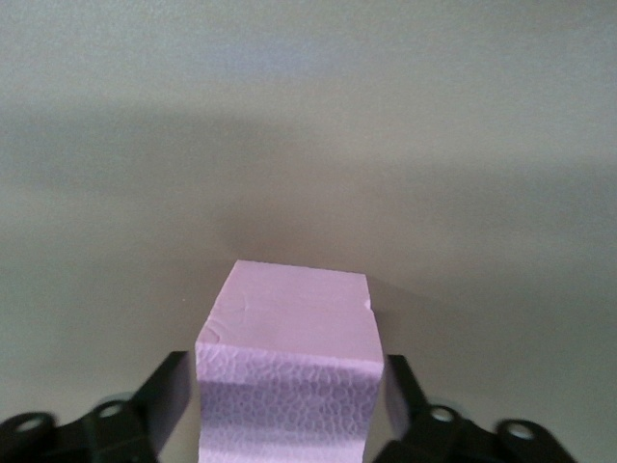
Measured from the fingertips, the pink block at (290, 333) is 5.2 cm away.
